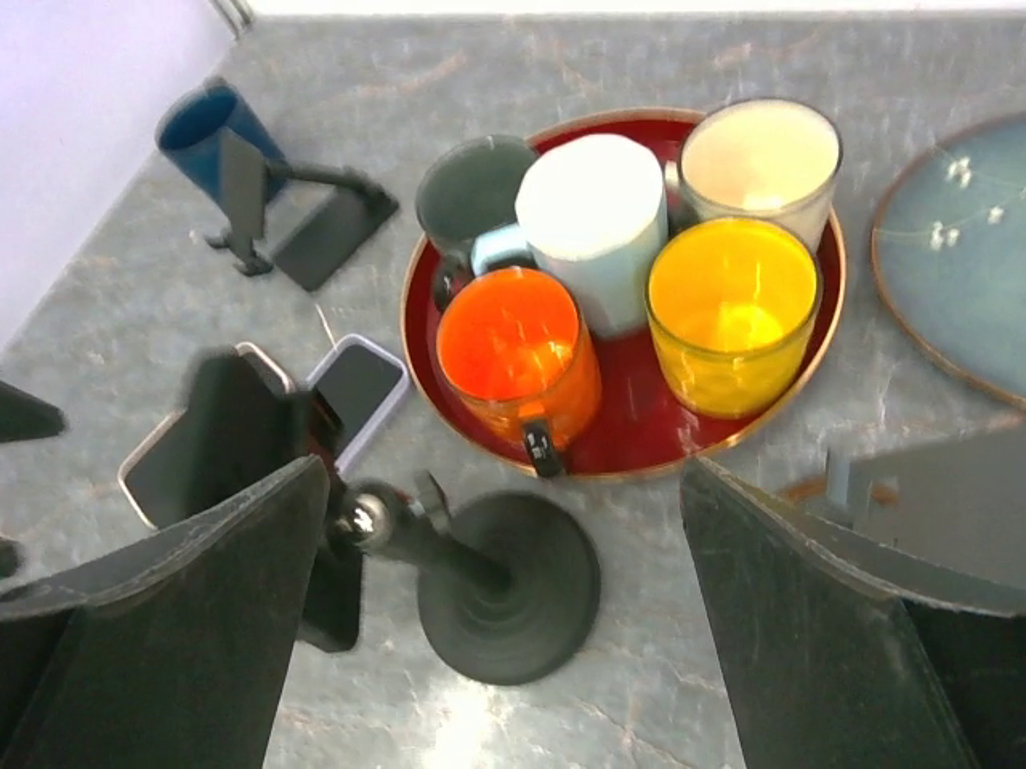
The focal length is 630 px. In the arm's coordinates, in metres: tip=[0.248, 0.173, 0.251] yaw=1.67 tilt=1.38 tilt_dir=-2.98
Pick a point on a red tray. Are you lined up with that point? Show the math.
Red tray: pixel (643, 431)
Where the gripper would land if it went straight down: (633, 620)
Offset right in the image ≈ 0.019 m
Offset up in the image ≈ 0.110 m
Image right, in the arm's axes = (cos(yaw), sin(yaw)) = (cos(1.67), sin(1.67)) = (-0.099, 0.995)
Image up, in the arm's axes = (-sin(yaw), cos(yaw)) = (-0.995, -0.099)
Move = offset right · image right + offset up · image up = 0.019 · (-0.099, 0.995) + 0.110 · (-0.995, -0.099) = (-0.111, 0.008) m
New position = tip + move = (0.248, 0.173) + (-0.111, 0.008) = (0.137, 0.181) m
Distance to move = √((-0.111)² + 0.008²) = 0.111 m
Lined up (within 0.02 m)? 0.111 ≥ 0.02, so no
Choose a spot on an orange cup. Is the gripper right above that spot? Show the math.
Orange cup: pixel (518, 361)
Where the gripper would land if it went straight down: (633, 620)
Offset right in the image ≈ -0.051 m
Offset up in the image ≈ 0.153 m
Image right, in the arm's axes = (cos(yaw), sin(yaw)) = (cos(1.67), sin(1.67)) = (-0.099, 0.995)
Image up, in the arm's axes = (-sin(yaw), cos(yaw)) = (-0.995, -0.099)
Move = offset right · image right + offset up · image up = -0.051 · (-0.099, 0.995) + 0.153 · (-0.995, -0.099) = (-0.147, -0.066) m
New position = tip + move = (0.248, 0.173) + (-0.147, -0.066) = (0.101, 0.107) m
Distance to move = √((-0.147)² + (-0.066)²) = 0.161 m
Lined up (within 0.02 m)? 0.161 ≥ 0.02, so no
